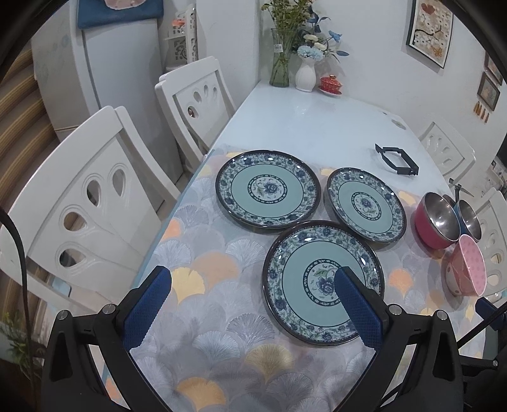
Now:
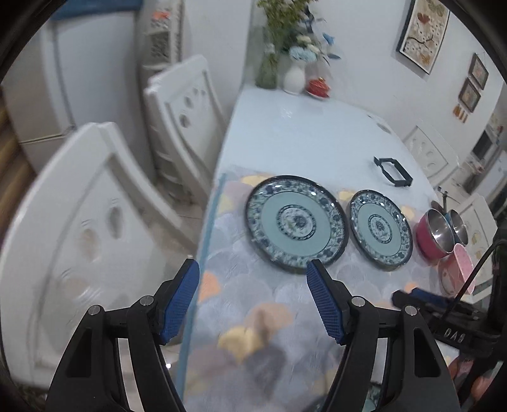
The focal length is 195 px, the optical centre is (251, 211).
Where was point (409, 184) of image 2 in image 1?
[414, 173]
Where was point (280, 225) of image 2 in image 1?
[249, 189]
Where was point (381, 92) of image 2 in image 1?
[396, 88]
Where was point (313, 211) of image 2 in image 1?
[287, 181]
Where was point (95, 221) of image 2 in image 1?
[101, 175]
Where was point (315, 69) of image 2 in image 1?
[327, 68]
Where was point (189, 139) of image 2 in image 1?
[196, 127]
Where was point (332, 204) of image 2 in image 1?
[308, 176]
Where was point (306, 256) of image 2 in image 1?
[268, 217]
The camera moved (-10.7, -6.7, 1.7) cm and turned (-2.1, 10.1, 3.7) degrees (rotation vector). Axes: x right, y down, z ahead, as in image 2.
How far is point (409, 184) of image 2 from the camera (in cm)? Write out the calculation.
In image 1: (414, 173)
Lens distortion: too large to triangulate
Estimated depth ~ 44.3 cm
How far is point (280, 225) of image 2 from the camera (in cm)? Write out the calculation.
In image 1: (249, 189)
Lens distortion: small
With the camera's turn undone = (249, 189) rotated by (2.1, -10.1, -3.7) degrees = (212, 183)
Disparity in x = 212 - 280 = -68 px
Pixels from centre = 212 - 251 = -39 px
Depth = (focal length * move right - pixels from centre * move ahead) / disparity = (195 * (-10.7) - (-39) * 1.7) / (-68) = (-2086.5 - (-66.3)) / (-68) = -2020.2 / (-68) = 29.7 cm
